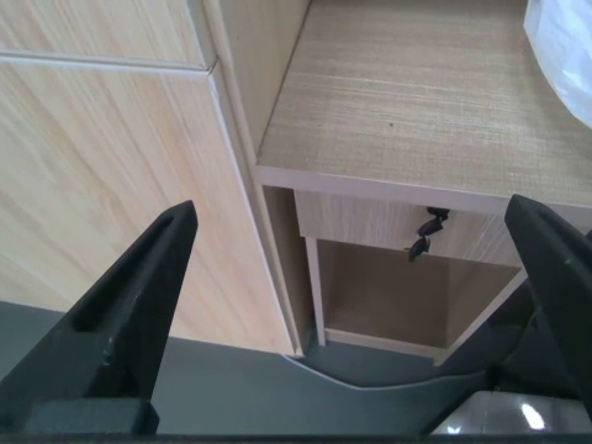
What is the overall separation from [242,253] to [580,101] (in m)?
0.36

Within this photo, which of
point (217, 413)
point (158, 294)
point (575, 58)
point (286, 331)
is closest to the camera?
point (158, 294)

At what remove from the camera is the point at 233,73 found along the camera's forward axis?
0.940 ft

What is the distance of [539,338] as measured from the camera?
907 millimetres

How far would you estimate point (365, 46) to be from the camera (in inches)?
17.37

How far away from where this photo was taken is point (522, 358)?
0.89 meters

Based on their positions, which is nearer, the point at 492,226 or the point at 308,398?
the point at 492,226

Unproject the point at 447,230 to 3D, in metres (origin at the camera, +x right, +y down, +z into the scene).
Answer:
(0.153, 0.008, 0.404)

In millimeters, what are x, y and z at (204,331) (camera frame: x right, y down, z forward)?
(-184, 219, 811)

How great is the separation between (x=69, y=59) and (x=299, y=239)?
0.36 metres

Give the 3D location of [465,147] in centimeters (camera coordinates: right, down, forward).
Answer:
(15.1, -6.6, 35.6)

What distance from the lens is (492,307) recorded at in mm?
583

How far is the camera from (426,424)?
83.6cm

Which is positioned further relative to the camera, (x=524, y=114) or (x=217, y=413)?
(x=217, y=413)

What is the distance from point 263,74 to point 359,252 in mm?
641

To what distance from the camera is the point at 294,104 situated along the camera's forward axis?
1.308ft

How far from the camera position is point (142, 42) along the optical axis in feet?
0.84

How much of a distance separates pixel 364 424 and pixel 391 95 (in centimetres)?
71.4

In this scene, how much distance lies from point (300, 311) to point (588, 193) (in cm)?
51.3

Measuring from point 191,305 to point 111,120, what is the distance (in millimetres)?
424

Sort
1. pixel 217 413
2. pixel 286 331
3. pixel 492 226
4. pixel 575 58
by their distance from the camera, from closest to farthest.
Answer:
pixel 575 58 < pixel 492 226 < pixel 286 331 < pixel 217 413

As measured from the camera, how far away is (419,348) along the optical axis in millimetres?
837

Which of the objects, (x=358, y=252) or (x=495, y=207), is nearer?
(x=495, y=207)
